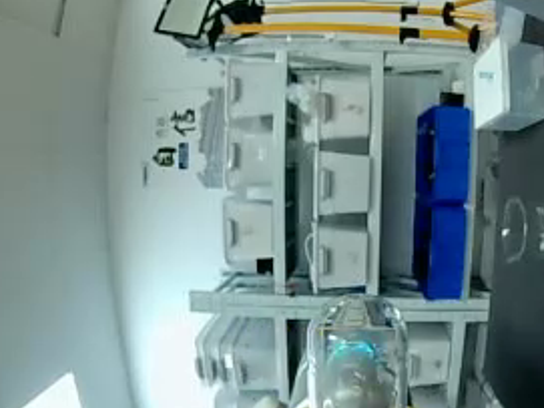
Of pixel [53, 298] and pixel [175, 159], the camera is closer to pixel [53, 298].
In this image, the depth of pixel [402, 246] is roughly 2.30 m.
Measured from the camera, pixel [434, 204] is 1.69 m away.
